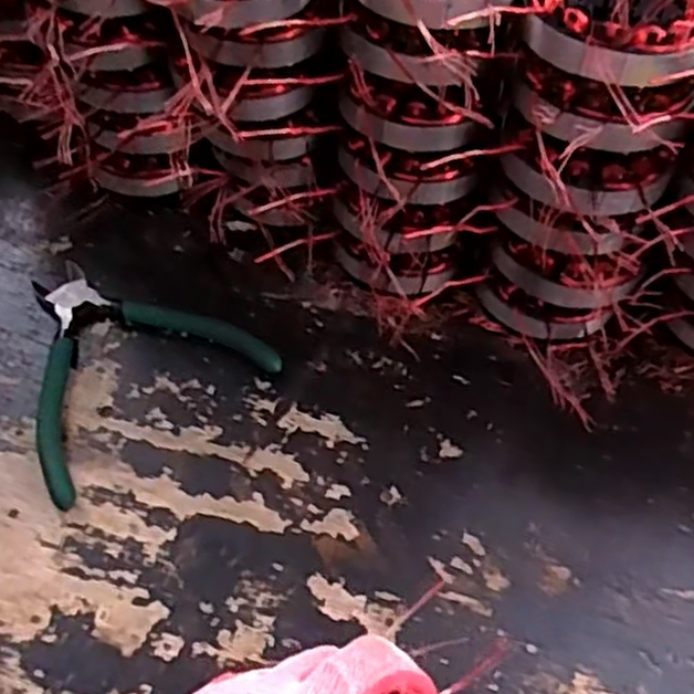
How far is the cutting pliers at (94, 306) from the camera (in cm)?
44.5
